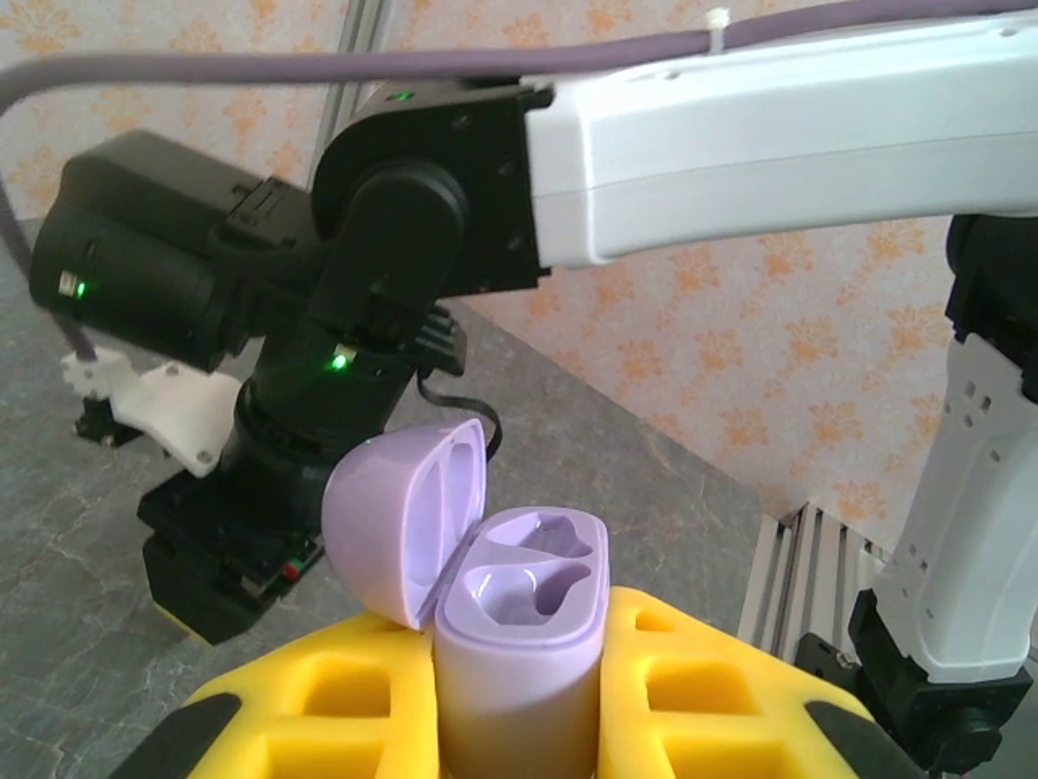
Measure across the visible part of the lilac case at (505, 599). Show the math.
Actual span ≈ 2.9 cm
Edge pixels: (360, 599), (607, 599)
Span in pixels = 607 − 360 = 247 px
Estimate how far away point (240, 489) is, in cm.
26.1
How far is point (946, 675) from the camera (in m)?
0.343
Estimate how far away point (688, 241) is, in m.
0.201
